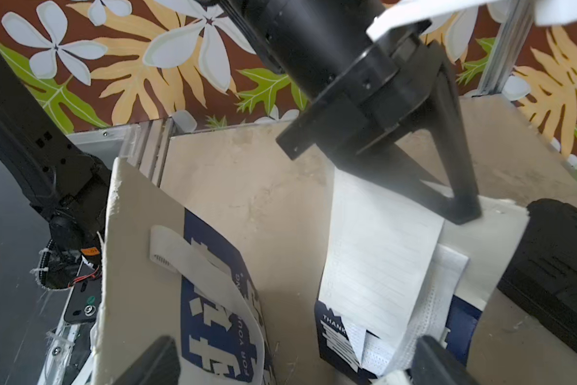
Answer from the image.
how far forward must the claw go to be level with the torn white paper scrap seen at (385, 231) Approximately 0.113 metres
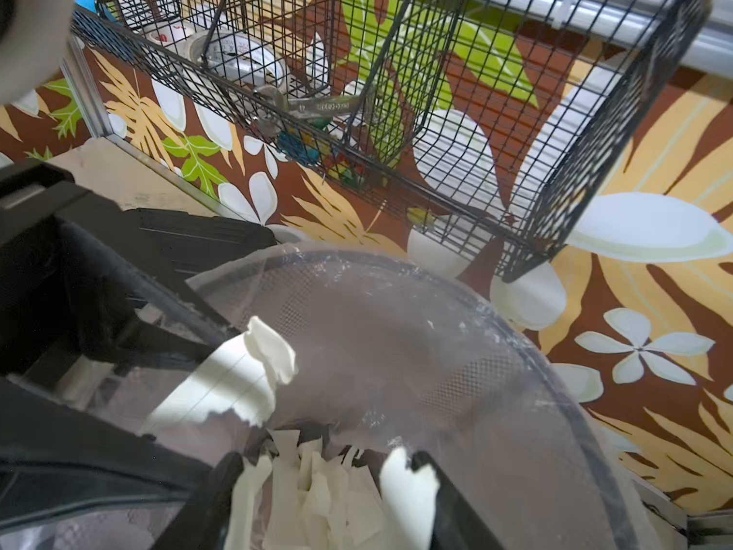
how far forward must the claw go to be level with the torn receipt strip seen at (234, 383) Approximately 0.028 metres
